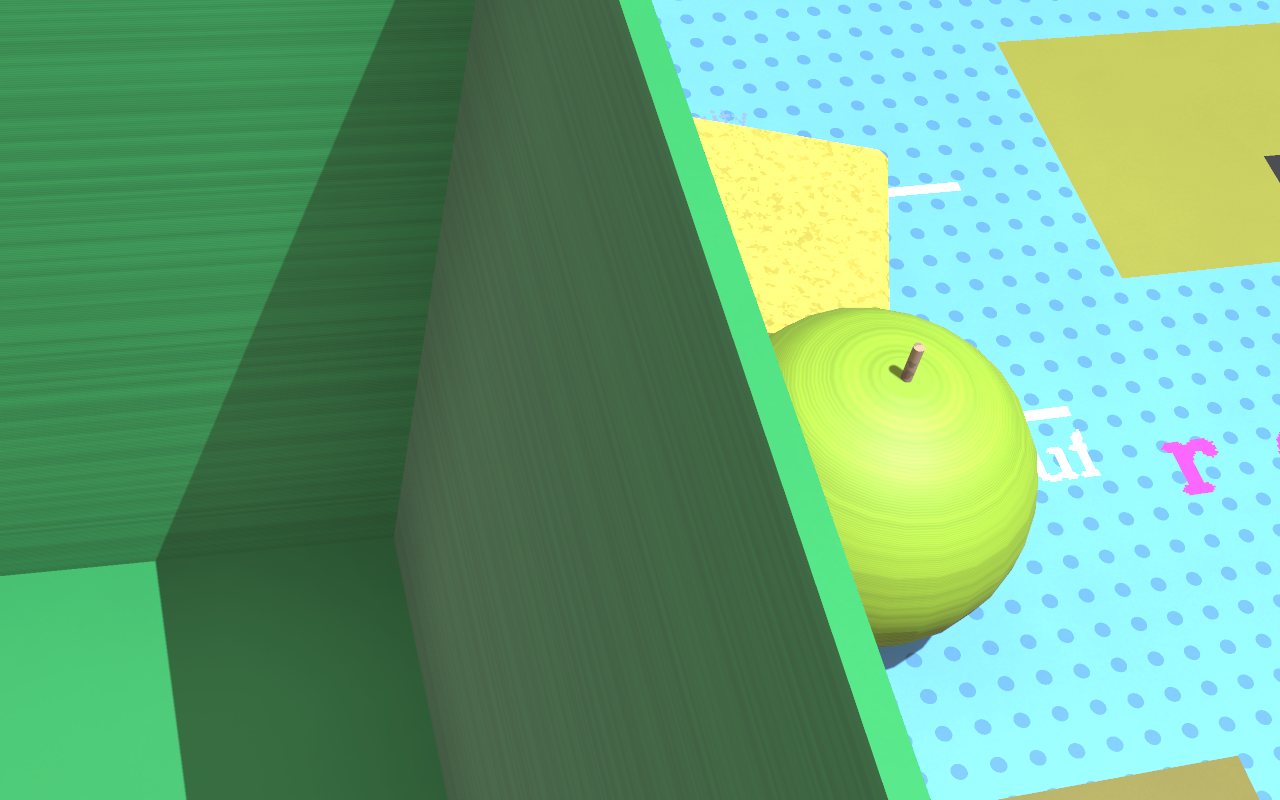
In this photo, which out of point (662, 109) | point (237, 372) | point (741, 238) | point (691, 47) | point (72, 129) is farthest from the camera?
point (691, 47)

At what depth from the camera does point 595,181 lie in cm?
31.2

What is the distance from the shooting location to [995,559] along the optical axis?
469mm

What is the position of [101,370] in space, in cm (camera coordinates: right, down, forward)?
(-10.4, -0.6, 42.8)

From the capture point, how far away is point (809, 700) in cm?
24.4

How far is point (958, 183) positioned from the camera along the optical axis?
606 millimetres

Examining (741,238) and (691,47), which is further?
(691,47)

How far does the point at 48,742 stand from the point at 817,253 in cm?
20.9

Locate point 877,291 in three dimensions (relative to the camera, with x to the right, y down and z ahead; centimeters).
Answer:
(5.6, -2.6, 52.5)

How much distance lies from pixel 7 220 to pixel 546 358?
0.109 meters

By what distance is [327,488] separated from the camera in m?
0.476

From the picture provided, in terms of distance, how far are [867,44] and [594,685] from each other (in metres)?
0.342

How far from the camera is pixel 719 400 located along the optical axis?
10.49 inches

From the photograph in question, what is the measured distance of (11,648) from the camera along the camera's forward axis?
0.463 meters

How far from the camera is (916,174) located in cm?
60.6

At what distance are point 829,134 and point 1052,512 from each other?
0.432 feet

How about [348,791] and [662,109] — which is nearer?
[662,109]

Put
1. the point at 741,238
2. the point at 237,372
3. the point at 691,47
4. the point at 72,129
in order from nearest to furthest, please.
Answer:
the point at 72,129, the point at 237,372, the point at 741,238, the point at 691,47

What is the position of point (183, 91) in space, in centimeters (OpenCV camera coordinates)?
(-7.7, -5.2, 37.6)

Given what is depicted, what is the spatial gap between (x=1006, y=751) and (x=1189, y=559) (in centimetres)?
7.8

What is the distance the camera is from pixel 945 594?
465 mm

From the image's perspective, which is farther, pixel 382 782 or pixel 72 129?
pixel 382 782

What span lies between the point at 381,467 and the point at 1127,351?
0.211m
